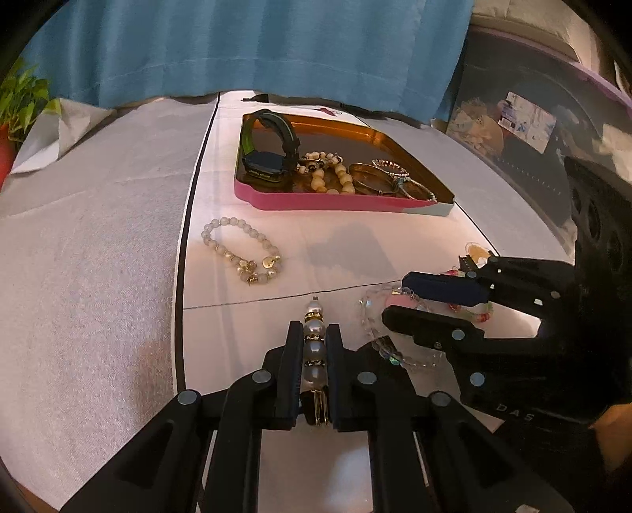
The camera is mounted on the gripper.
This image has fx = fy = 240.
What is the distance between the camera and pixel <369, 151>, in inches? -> About 13.7 inches
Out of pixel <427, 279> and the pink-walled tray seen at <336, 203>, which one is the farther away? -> The pink-walled tray seen at <336, 203>
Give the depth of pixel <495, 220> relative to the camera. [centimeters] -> About 29.4 centimeters
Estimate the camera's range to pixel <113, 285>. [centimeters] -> About 12.2 centimeters
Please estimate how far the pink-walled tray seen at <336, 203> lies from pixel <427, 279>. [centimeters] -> About 10.3 centimeters
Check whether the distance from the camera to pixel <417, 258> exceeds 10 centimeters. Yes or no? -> Yes
